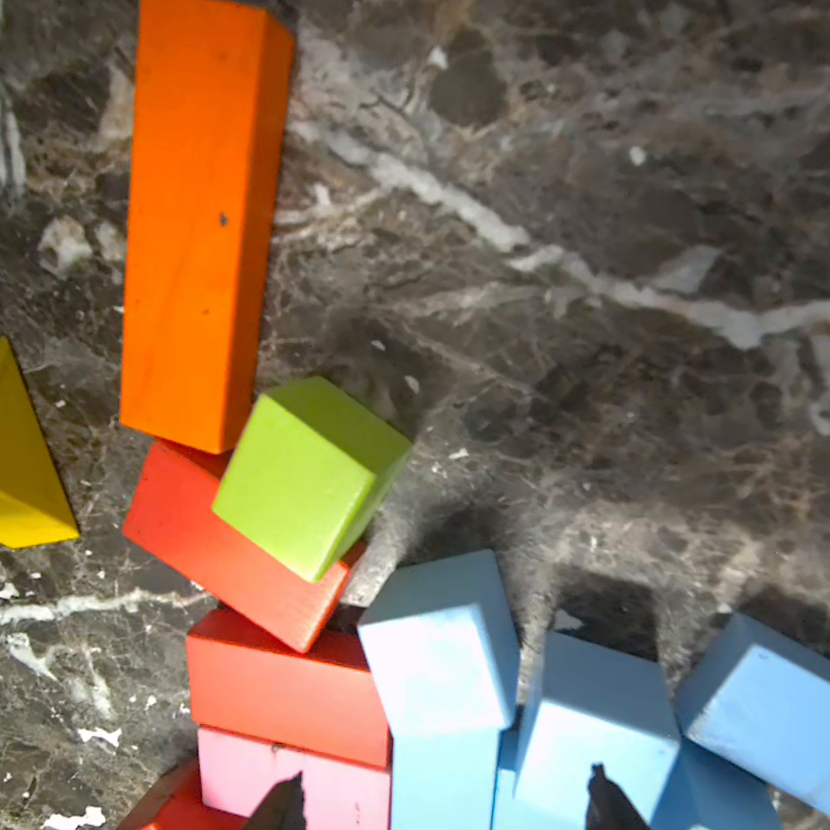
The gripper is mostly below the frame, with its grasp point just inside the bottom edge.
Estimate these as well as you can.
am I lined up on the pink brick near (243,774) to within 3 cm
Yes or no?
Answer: No.
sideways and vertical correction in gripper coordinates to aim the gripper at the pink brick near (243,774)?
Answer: To line the gripper up with the pink brick near (243,774) in its own frame, it should move 6.0 cm to the left and 5.9 cm down.
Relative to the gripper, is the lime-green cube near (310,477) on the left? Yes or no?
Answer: Yes.
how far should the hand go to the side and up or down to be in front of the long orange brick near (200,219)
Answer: Go 5.4 cm to the left and 8.2 cm up.
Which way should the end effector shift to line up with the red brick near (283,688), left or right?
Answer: Left!
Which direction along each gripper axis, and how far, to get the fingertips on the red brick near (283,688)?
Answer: In the gripper frame, the offset from the fingertips to the red brick near (283,688) is 4.4 cm to the left, 2.8 cm down and 5.3 cm forward.
